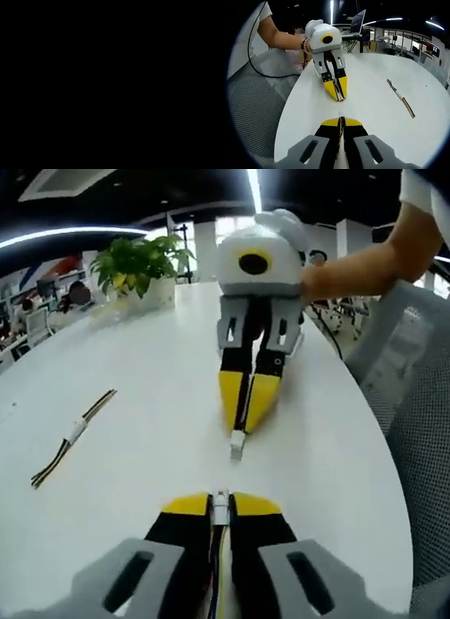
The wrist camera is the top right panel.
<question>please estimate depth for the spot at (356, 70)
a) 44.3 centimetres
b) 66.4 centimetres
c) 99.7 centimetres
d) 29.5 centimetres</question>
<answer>d</answer>
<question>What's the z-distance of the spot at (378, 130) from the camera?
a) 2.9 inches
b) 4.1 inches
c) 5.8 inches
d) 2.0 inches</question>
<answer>b</answer>
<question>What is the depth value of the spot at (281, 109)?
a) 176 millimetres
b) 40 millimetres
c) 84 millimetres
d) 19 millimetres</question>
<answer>a</answer>
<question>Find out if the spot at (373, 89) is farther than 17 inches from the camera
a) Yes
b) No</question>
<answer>b</answer>
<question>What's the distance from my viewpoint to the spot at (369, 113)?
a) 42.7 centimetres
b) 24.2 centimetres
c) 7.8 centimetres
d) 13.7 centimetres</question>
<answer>d</answer>
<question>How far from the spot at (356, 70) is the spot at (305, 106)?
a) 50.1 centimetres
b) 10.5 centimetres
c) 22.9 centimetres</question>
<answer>c</answer>
